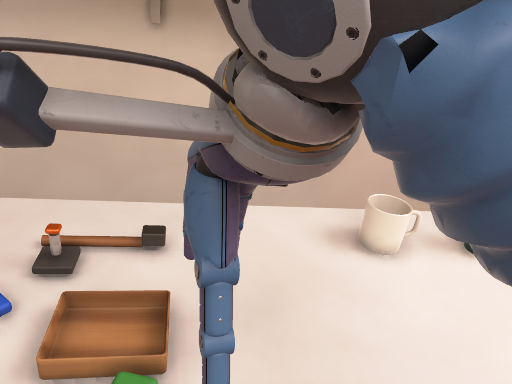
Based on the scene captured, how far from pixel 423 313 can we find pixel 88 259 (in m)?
0.575

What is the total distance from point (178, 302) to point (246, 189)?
1.239 ft

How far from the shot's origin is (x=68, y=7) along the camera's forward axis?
107.4 cm

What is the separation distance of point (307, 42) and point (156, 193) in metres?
1.320

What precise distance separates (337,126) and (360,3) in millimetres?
56

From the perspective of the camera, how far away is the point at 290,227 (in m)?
0.865

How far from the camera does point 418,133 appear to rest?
9.3cm

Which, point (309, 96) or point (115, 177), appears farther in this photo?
point (115, 177)

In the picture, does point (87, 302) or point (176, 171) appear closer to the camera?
point (87, 302)

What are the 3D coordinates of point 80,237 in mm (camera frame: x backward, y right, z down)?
(-710, -311, 81)

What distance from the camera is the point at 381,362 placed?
22.29 inches

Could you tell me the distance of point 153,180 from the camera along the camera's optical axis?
52.83 inches

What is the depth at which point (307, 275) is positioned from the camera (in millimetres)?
723

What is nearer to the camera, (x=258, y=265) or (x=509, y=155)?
(x=509, y=155)

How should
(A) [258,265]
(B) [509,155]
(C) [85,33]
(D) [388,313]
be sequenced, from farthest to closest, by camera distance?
(C) [85,33] > (A) [258,265] > (D) [388,313] > (B) [509,155]

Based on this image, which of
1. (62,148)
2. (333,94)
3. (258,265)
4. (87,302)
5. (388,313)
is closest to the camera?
(333,94)

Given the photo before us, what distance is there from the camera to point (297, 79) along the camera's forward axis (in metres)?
0.104

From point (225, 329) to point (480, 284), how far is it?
71.2 centimetres

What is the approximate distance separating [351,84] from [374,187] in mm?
1449

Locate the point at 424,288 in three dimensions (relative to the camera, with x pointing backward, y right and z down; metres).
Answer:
(-0.731, 0.307, 0.176)

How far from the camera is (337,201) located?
149.3 cm

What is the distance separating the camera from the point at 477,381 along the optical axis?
0.557m

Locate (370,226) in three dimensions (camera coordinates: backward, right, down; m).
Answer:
(-0.801, 0.229, 0.069)
